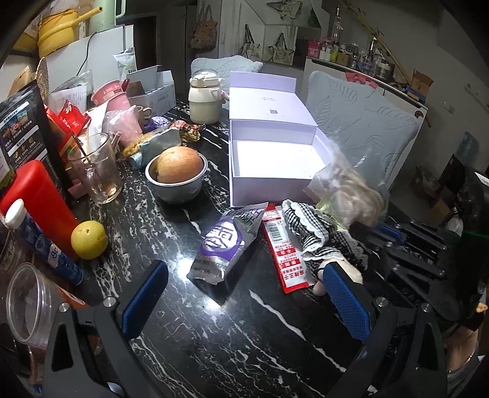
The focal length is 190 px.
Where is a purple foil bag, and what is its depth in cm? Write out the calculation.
Position in the image: (225, 243)
Edge pixels: (212, 228), (243, 252)
Apparent size = √((243 − 212)² + (252 − 228)²) = 39 px
Real size ≈ 4.6 cm
Depth = focal length × real size ÷ apparent size = 190 × 4.6 ÷ 39 = 22.4 cm
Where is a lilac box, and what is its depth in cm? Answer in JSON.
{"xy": [279, 148], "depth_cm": 42.7}
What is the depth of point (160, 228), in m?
0.26
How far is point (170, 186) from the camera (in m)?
0.24
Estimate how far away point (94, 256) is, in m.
0.19
